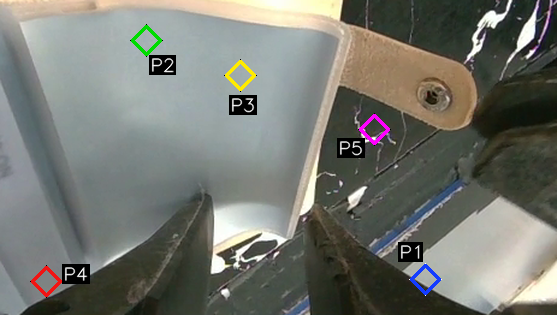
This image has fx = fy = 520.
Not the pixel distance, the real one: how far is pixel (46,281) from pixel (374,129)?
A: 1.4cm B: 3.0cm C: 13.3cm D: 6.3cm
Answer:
C
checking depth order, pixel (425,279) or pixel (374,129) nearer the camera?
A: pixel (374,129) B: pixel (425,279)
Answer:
A
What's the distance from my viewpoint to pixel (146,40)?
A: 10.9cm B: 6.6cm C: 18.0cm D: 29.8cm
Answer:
A
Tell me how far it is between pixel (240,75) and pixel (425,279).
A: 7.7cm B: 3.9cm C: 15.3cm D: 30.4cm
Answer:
D
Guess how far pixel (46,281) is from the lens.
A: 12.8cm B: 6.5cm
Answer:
A
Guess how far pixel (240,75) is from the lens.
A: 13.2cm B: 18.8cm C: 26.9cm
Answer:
A
